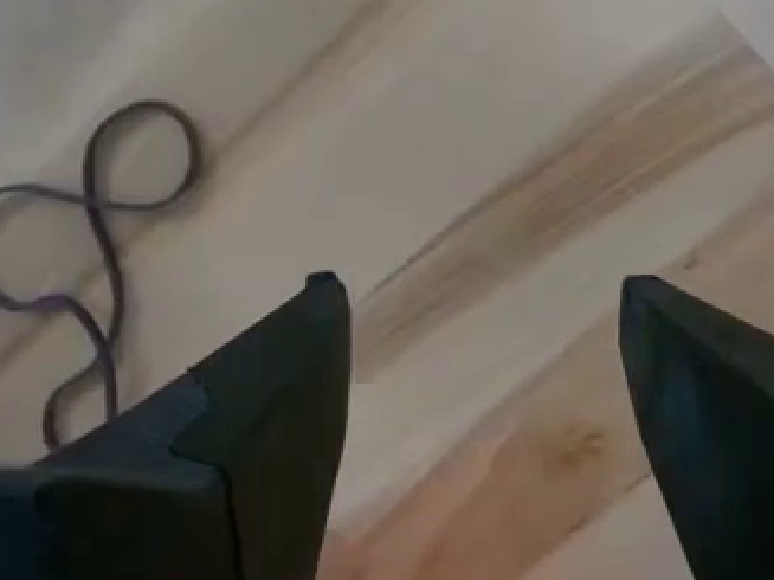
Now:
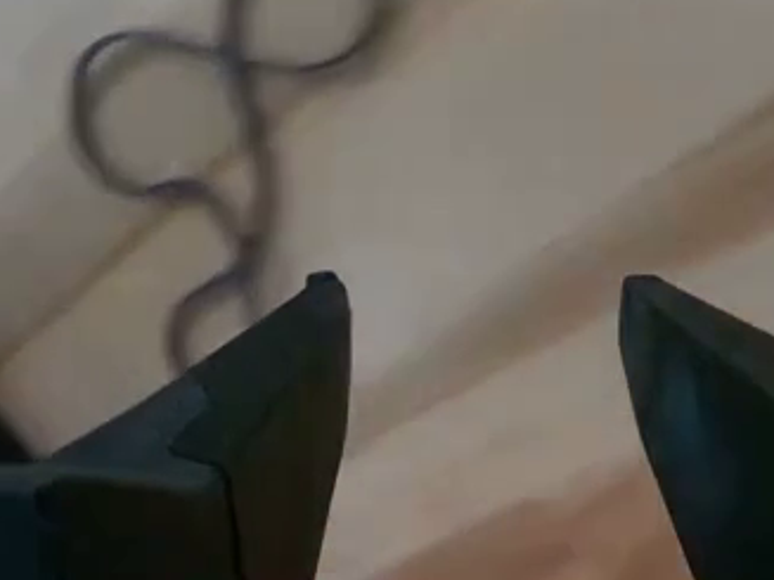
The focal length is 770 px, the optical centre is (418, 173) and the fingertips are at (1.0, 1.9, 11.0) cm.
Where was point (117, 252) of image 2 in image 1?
[6, 353]
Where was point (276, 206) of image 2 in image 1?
[129, 313]
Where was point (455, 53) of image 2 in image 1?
[253, 191]
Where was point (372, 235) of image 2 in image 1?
[203, 330]
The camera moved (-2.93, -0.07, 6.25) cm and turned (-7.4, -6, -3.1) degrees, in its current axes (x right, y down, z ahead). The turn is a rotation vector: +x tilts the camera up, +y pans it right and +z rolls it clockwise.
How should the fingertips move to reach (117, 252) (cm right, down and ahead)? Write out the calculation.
Match in image 1: (6, 353)
Lens distortion: small, but there's too little parallax to triangulate reliably
Depth ~ 18.2 cm
Right of the camera = (x - centre x) * depth / focal length = (117 - 418) * 18.2 / 770 = -7.1 cm
Down from the camera = (y - centre y) * depth / focal length = (252 - 173) * 18.2 / 770 = 1.9 cm
Offset = (right, down, depth) - fingertips = (-7.1, 1.9, 18.2) - (1.0, 1.9, 11.0) = (-8.1, 0.0, 7.2) cm
Between the fingers? no
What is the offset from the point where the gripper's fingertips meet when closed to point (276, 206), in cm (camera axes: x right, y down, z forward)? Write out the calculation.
Match in image 1: (129, 313)
Lens distortion: small
Corrected for the turn = (129, 313) rotated by (7.4, 6, 3.1) degrees = (217, 196)
Disparity in x = 217 - 276 = -59 px
Pixels from centre = 217 - 418 = -201 px
Depth = (focal length * move right - pixels from centre * move ahead) / disparity = (770 * (-2.93) - (-201) * 6.25) / (-59) = (-2256.1 - (-1256.25)) / (-59) = -999.85 / (-59) = 16.9 cm
Right of the camera = (x - centre x) * depth / focal length = (276 - 418) * 16.9 / 770 = -3.1 cm
Down from the camera = (y - centre y) * depth / focal length = (206 - 173) * 16.9 / 770 = 0.7 cm
Offset = (right, down, depth) - fingertips = (-3.1, 0.7, 16.9) - (1.0, 1.9, 11.0) = (-4.1, -1.2, 5.9) cm
Between the fingers? no
